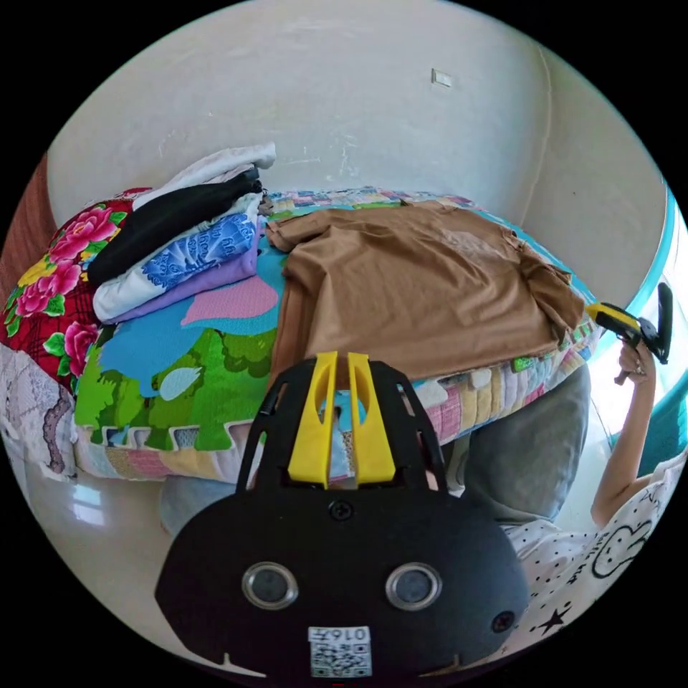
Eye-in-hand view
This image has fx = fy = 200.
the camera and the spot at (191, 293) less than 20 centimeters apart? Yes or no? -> No
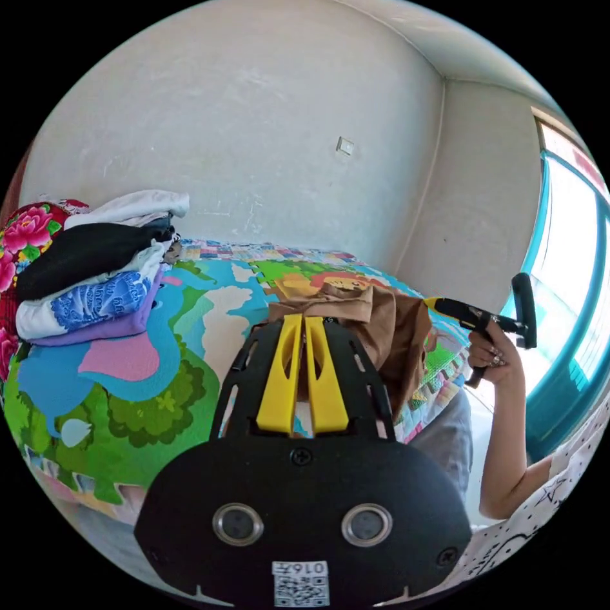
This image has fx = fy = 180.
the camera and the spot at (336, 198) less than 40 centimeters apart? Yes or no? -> No
